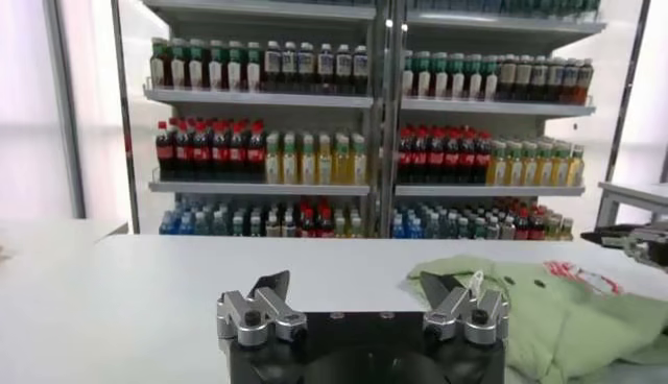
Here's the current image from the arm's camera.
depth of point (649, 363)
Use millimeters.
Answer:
338 mm or so.
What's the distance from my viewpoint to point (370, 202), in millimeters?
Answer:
Looks like 1457 mm.
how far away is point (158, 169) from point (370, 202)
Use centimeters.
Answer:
89.2 cm or so.
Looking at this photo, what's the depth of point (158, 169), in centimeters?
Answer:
Roughly 142.0 cm.
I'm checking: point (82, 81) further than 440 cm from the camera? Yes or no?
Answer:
no
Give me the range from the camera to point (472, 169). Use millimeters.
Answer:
Roughly 1506 mm.
